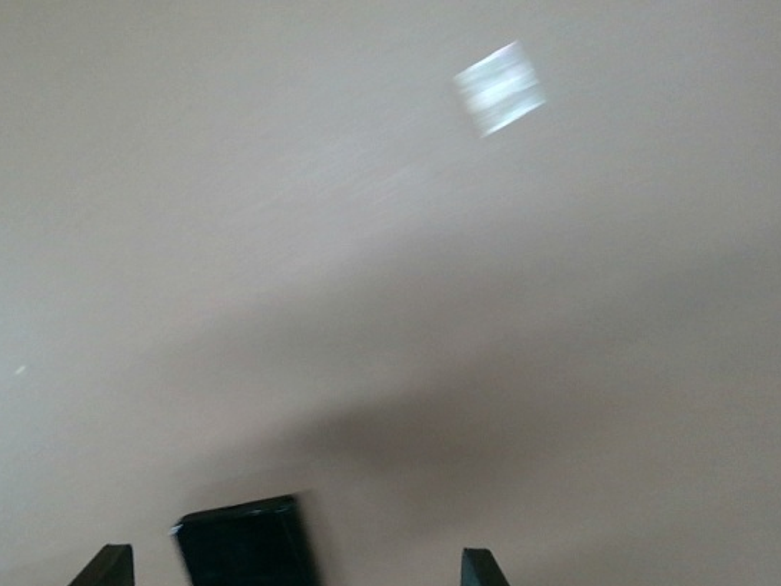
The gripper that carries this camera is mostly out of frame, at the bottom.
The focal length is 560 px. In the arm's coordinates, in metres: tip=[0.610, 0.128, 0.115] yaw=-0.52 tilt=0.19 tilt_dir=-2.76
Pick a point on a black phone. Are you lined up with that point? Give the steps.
Black phone: pixel (248, 558)
Spot straight below the gripper: (343, 412)
Gap right in the picture ~ -0.051 m
Gap up in the picture ~ -0.080 m
Picture right, in the arm's axes = (cos(yaw), sin(yaw)) = (cos(-0.52), sin(-0.52)) = (0.868, -0.497)
Picture up, in the arm's axes = (-sin(yaw), cos(yaw)) = (0.497, 0.868)
Move = gap right * picture right + gap up * picture up = -0.051 * (0.868, -0.497) + (-0.080) * (0.497, 0.868) = (-0.084, -0.044) m
Target = tip + move = (0.610, 0.128) + (-0.084, -0.044) = (0.526, 0.084) m
Distance to move = sqrt((-0.084)**2 + (-0.044)**2) = 0.095 m
Lined up (within 0.02 m)? 0.095 >= 0.02, so no
